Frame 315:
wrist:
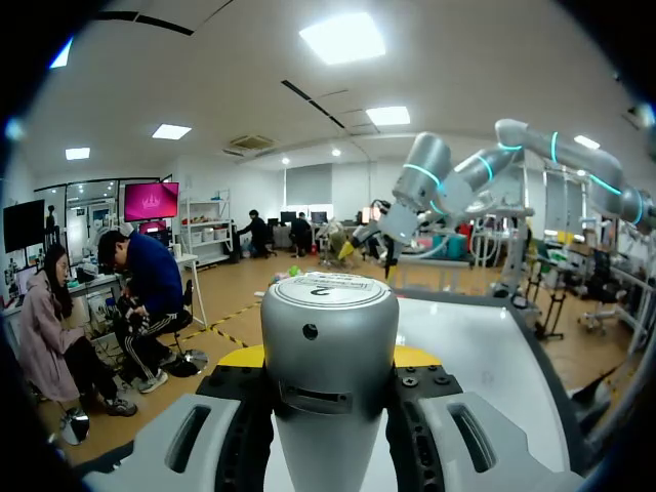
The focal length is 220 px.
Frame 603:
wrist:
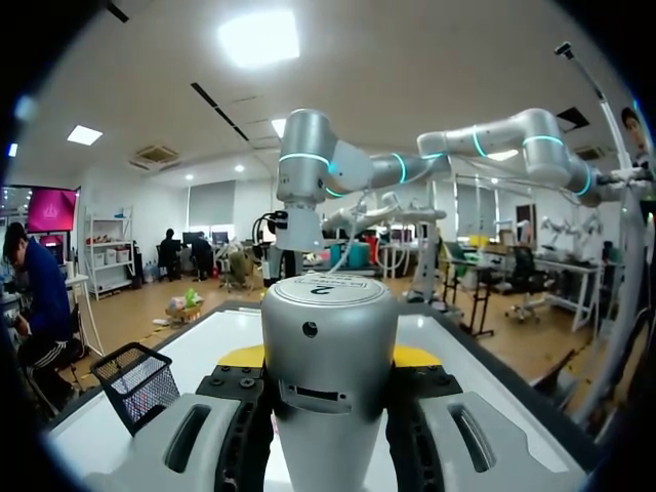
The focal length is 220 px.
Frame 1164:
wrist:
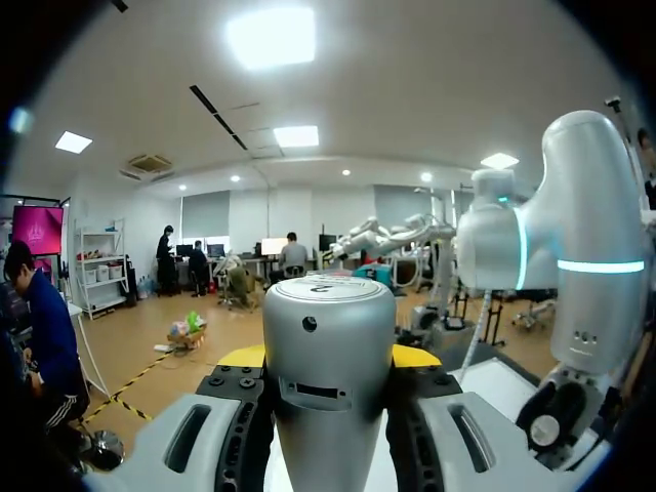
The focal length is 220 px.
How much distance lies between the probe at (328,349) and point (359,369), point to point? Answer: 1.4 centimetres
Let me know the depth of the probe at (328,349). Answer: 6.5 centimetres
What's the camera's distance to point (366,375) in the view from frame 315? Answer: 6.7 centimetres
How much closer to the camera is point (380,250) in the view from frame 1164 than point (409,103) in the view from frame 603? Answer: 60.5 centimetres
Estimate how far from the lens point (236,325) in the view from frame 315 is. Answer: 195.9 centimetres
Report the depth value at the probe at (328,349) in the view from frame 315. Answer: 6.3 centimetres
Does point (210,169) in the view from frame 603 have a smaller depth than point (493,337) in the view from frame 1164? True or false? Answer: false
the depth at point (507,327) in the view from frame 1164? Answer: 198.6 centimetres
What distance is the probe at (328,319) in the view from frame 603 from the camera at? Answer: 6.4 centimetres
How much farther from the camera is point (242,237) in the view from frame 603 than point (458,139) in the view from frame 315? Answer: 168.3 centimetres
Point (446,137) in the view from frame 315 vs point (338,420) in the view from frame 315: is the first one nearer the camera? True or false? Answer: false
